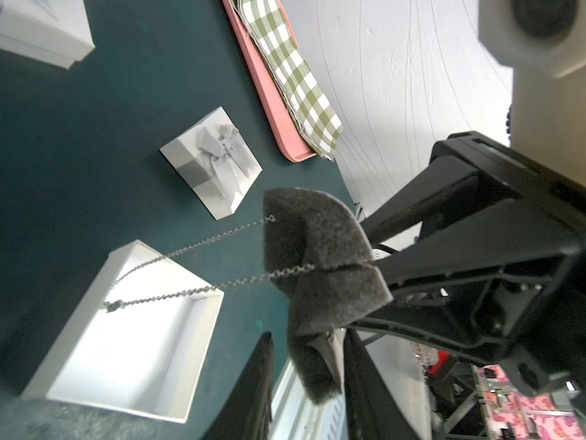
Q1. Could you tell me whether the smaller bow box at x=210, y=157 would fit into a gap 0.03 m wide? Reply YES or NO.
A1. NO

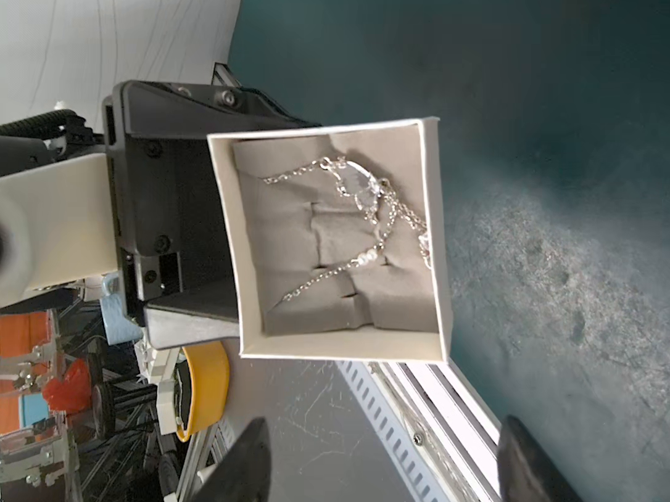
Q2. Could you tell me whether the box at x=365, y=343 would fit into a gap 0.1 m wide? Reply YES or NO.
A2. YES

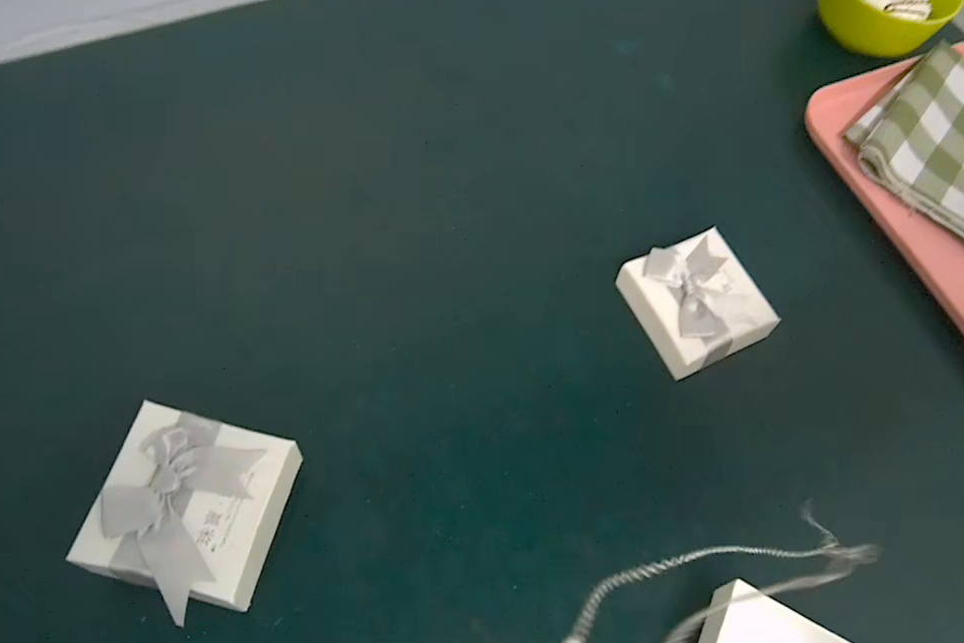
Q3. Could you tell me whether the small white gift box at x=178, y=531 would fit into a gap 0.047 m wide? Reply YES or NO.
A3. NO

